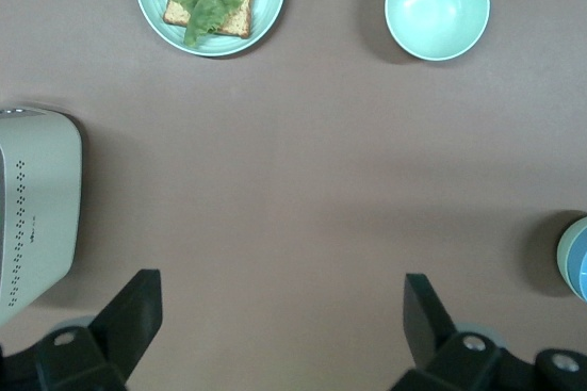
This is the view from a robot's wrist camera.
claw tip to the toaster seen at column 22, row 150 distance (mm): 417
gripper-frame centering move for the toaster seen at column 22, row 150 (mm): 303 left, then 25 up
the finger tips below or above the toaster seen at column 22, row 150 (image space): below
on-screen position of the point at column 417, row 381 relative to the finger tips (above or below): below
